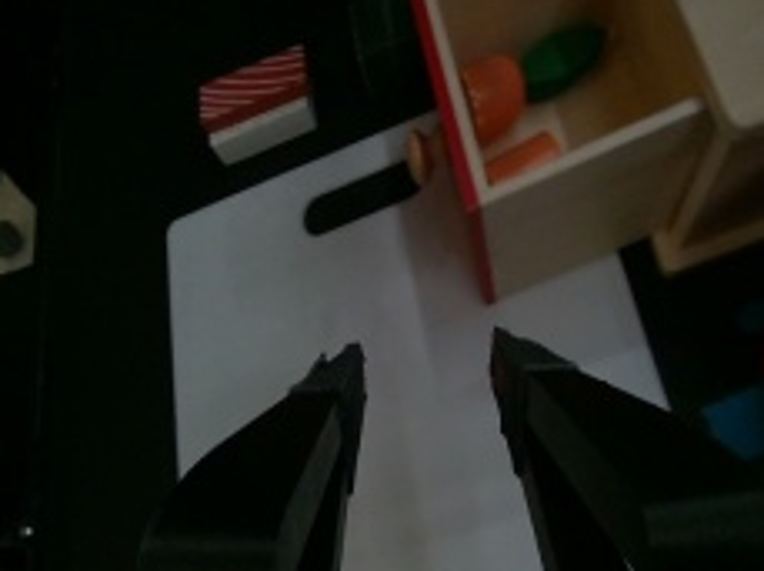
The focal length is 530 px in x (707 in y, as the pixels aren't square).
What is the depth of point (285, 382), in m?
0.32
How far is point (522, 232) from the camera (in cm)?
25.1
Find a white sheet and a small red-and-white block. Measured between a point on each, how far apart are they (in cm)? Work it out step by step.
White sheet: at (375, 509), depth ~ 28.8 cm
Small red-and-white block: at (258, 98), depth ~ 34.9 cm
Offset in the image plane ~ 20.5 cm
Depth offset = 34.9 - 28.8 = 6.1 cm
Total distance = sqrt(offset in the image plane**2 + depth offset**2) = sqrt(20.5**2 + 6.1**2) = 21.4 cm
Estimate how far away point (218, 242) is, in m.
0.36
